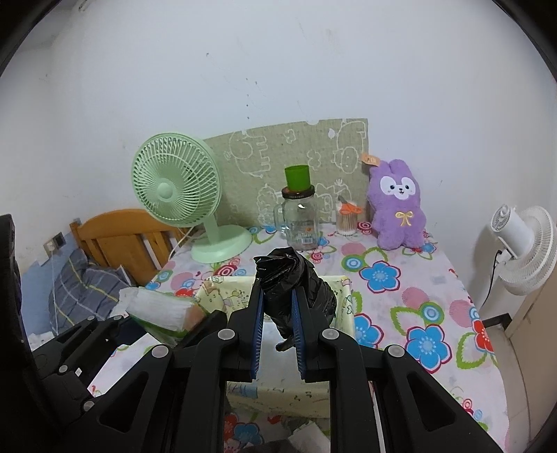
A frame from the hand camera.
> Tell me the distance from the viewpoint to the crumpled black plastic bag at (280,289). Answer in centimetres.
11.2 centimetres.
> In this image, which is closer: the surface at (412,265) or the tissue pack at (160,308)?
The tissue pack at (160,308).
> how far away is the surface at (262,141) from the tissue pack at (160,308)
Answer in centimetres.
51.0 centimetres.
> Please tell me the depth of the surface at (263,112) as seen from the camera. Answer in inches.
18.9 inches.
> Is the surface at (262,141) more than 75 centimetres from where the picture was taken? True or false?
False.
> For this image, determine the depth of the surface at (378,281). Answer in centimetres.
36.2 centimetres.
